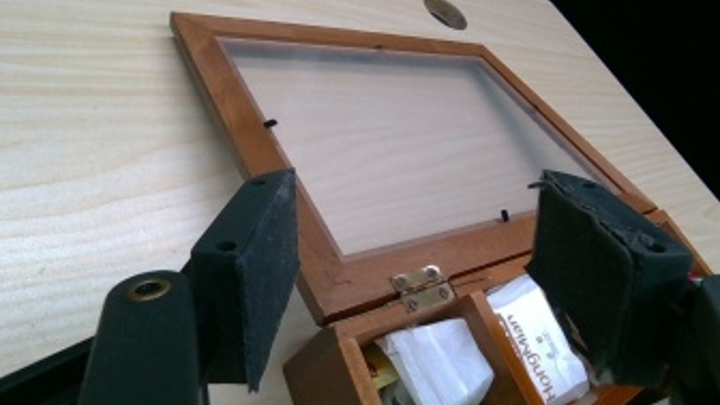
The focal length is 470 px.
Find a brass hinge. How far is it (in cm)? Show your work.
Pixel: (425, 290)
Endpoints: (417, 270), (429, 307)
Size in the image = sqrt((429 - 417)^2 + (307 - 270)^2) = 39 px
Actual size: about 1.5 cm
Depth = focal length * actual size / size in the image = 470 * 1.5 / 39 = 18.1 cm
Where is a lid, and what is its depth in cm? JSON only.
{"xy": [414, 133], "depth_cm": 30.2}
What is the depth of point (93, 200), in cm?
18.7
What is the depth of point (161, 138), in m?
0.218
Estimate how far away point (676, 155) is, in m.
0.517
